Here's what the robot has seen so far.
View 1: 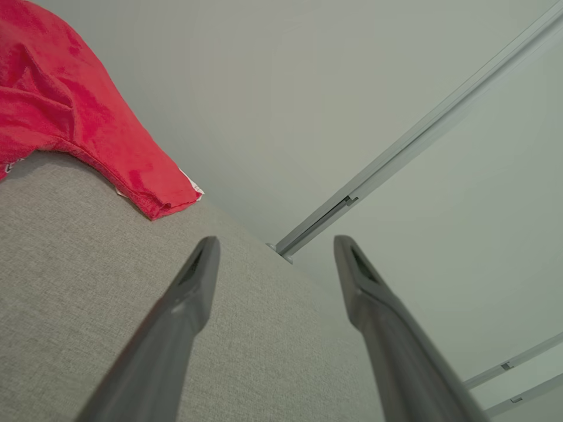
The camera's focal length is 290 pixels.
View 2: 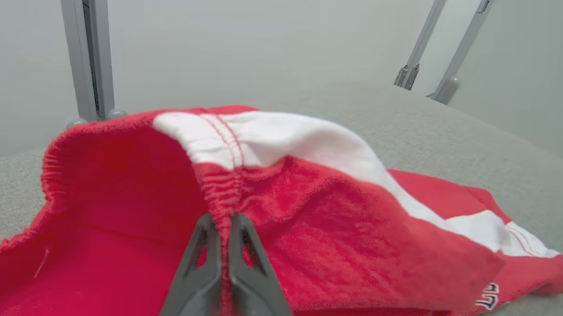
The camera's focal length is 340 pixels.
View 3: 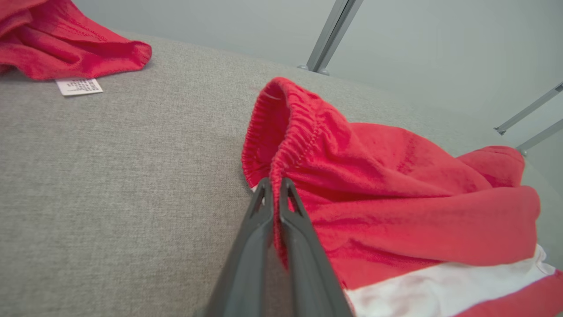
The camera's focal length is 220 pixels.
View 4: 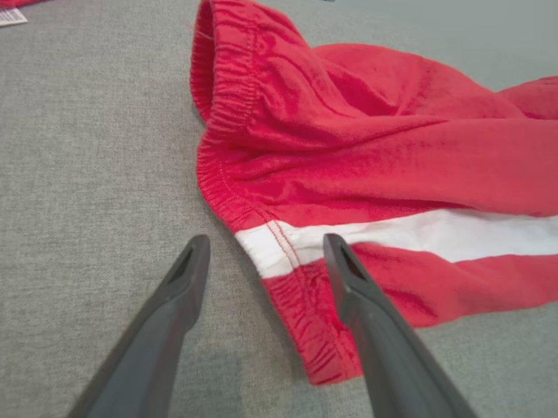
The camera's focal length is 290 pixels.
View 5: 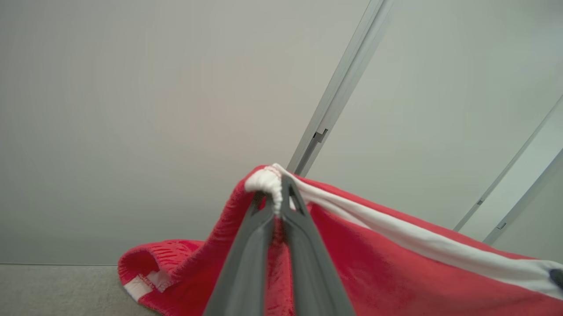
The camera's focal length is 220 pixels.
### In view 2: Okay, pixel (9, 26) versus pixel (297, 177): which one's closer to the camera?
pixel (297, 177)

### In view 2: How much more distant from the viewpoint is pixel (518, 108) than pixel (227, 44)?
~31.7 centimetres

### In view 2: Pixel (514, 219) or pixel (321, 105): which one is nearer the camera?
pixel (514, 219)

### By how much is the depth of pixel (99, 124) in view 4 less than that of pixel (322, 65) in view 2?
76.4 centimetres

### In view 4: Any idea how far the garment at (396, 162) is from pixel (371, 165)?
~1.5 centimetres

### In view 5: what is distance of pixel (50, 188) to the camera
~31.4 centimetres

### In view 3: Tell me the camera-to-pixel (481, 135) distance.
~44.0 centimetres

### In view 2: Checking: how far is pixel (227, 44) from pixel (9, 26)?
~37.1 centimetres

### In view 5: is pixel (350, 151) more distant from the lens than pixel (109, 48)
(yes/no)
yes

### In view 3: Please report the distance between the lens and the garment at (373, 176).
~13.9 centimetres

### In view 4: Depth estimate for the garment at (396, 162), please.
~15.9 centimetres

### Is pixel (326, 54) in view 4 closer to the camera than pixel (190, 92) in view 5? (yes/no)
yes

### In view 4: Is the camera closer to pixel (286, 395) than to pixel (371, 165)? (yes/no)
yes

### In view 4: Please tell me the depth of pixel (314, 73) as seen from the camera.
~13.5 centimetres

